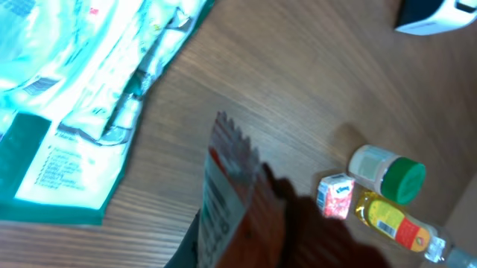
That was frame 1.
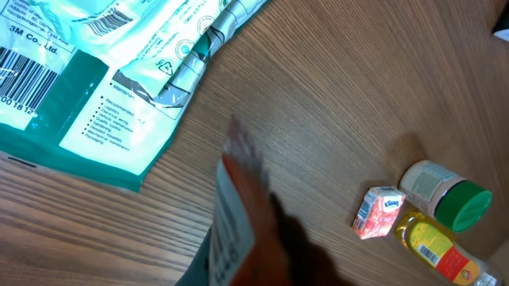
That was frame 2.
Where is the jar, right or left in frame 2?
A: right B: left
A: right
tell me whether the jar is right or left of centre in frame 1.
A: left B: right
B: right
